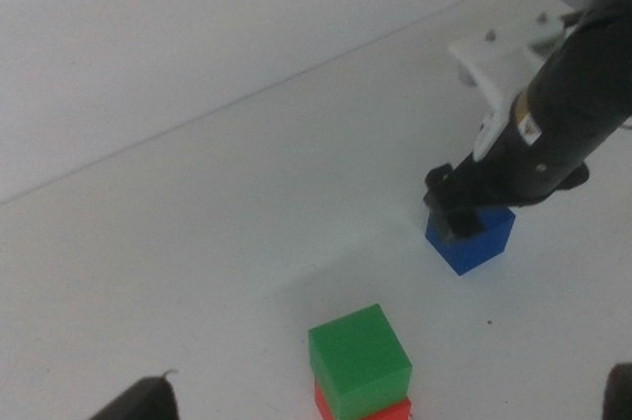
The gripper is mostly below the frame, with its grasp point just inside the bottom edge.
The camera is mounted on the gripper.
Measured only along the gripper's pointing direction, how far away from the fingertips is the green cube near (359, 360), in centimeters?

26.2

